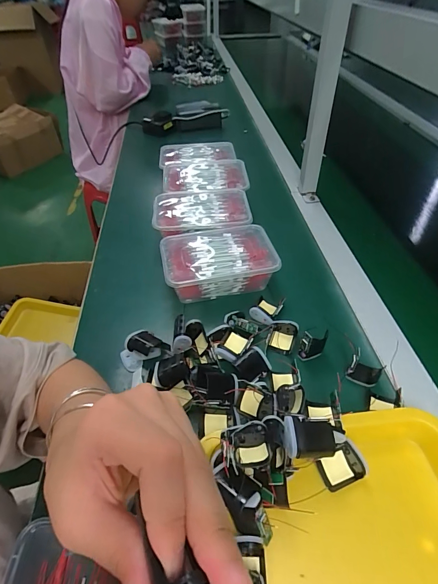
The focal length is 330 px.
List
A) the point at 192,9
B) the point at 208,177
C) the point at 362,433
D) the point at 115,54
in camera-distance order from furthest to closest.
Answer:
the point at 192,9 → the point at 115,54 → the point at 208,177 → the point at 362,433

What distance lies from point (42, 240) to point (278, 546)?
2.15m

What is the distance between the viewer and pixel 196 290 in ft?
1.56

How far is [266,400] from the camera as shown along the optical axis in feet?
1.22

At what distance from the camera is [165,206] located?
0.59 metres

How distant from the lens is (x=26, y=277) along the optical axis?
3.657 ft

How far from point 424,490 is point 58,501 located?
0.33 meters

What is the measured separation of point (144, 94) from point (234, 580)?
1286 millimetres

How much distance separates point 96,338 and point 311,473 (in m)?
0.33

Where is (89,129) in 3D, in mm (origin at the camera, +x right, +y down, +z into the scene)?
(-453, -567, 1167)

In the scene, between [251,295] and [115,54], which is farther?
[115,54]

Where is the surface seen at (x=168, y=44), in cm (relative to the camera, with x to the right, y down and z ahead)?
(-24.1, -116.7, 157.2)

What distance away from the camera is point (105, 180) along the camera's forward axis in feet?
4.06

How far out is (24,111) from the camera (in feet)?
7.67

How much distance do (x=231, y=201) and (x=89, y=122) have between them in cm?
83.6

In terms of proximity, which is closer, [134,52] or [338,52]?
[338,52]

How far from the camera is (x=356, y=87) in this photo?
1021 millimetres

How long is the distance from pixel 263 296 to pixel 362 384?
176 millimetres

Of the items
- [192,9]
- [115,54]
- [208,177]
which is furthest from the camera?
[192,9]

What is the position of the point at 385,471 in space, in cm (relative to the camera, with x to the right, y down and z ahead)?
(16.2, 17.4, 32.3)

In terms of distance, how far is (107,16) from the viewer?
936 millimetres

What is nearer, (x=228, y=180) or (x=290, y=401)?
(x=290, y=401)

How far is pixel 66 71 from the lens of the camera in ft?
3.42
